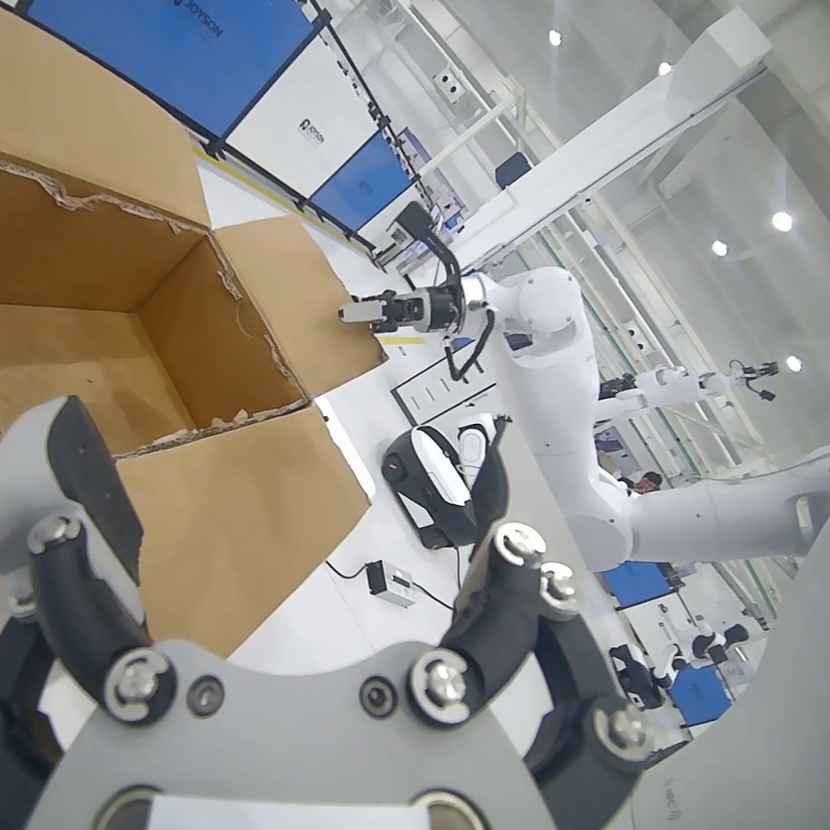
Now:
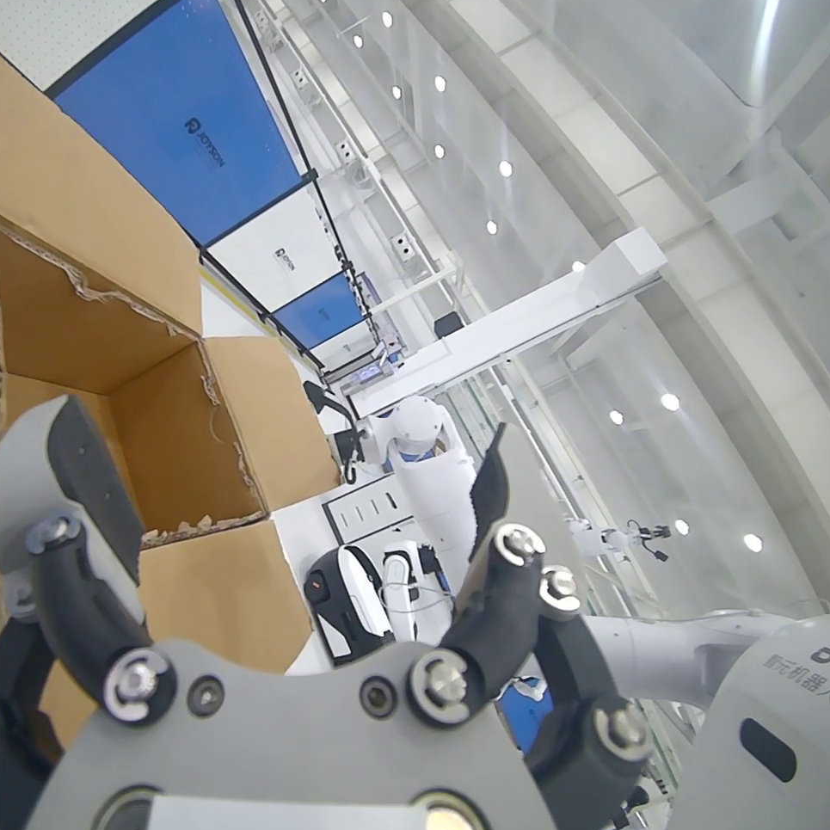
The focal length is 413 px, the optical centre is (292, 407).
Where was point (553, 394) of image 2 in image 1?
[643, 232]
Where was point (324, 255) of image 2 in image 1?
[357, 116]
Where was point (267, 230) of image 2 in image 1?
[286, 100]
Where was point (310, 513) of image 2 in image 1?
[380, 400]
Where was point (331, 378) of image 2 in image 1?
[385, 258]
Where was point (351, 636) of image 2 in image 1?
[432, 509]
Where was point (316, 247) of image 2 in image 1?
[345, 108]
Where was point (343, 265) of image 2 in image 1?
[379, 123]
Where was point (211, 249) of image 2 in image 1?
[229, 139]
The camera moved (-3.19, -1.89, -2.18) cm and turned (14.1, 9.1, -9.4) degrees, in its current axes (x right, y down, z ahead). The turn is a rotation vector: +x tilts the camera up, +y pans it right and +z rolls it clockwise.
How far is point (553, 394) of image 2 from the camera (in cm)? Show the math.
Same point in image 1: (643, 232)
Lens distortion: too large to triangulate
Depth by eye ≈ 677.7 cm
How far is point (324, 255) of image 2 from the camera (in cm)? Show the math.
Same point in image 1: (357, 116)
Lens distortion: too large to triangulate
Depth by eye ≈ 386.0 cm
